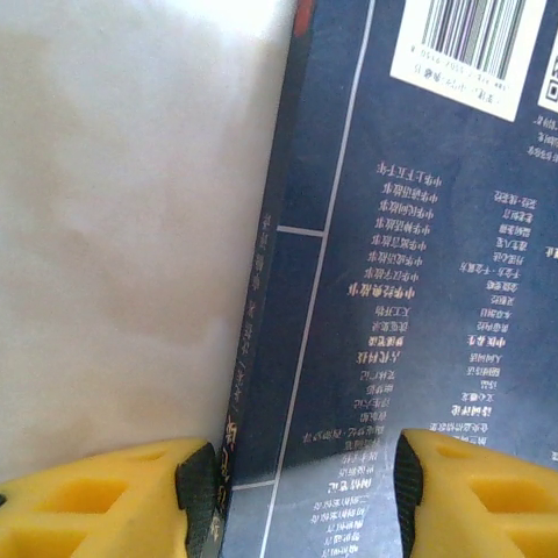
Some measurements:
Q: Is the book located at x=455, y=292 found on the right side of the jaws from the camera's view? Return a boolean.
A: true
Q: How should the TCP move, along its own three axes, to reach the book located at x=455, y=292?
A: 30 mm to the right, 29 mm up, 15 mm forward
